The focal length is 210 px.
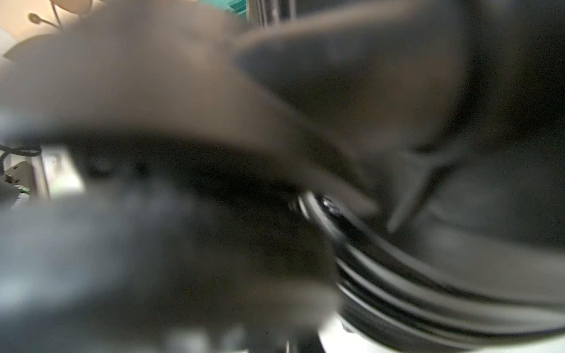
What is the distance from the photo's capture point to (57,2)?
0.429 m

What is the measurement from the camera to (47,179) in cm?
32.8

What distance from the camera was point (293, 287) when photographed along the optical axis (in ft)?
0.218

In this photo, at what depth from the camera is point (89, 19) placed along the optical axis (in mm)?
52

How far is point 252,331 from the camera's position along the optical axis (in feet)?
0.192
